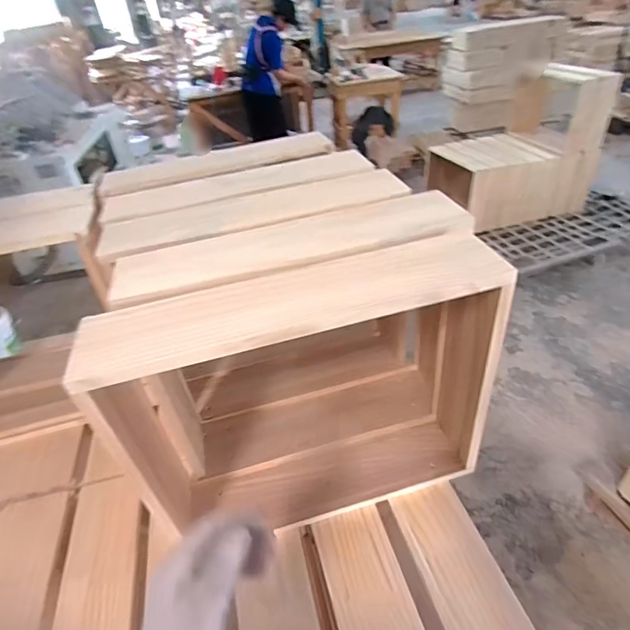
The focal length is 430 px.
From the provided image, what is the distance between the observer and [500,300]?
447 mm

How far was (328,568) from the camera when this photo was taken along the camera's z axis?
1.852 feet

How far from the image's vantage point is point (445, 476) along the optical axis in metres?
0.639

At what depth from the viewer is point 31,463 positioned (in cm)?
73.6

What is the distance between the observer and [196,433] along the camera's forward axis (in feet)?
2.174

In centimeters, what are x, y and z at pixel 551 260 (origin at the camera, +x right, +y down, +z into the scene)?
(129.3, -29.8, 234.3)

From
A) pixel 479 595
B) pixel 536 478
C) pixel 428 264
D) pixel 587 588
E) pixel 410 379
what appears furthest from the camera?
pixel 536 478

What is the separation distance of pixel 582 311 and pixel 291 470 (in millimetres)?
1968

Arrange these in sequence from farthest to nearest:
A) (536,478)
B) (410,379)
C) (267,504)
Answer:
(536,478)
(410,379)
(267,504)

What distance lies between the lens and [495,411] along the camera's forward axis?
1.689 metres

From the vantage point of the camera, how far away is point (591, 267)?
227.1cm

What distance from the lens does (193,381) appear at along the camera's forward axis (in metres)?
0.840

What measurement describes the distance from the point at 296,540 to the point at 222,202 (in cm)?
50.5

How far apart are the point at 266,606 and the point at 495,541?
3.591 ft

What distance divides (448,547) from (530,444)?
121.2 cm

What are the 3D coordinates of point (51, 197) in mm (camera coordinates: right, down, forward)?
(-503, -225, 818)

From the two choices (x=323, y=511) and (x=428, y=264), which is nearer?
(x=428, y=264)

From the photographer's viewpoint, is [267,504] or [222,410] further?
[222,410]

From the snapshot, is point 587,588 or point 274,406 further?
point 587,588

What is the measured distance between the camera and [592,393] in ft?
5.713

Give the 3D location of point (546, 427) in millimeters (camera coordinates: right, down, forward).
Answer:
(915, 442, 1688)

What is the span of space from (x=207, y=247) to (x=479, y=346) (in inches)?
13.65

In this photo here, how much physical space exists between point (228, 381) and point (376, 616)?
0.456 metres
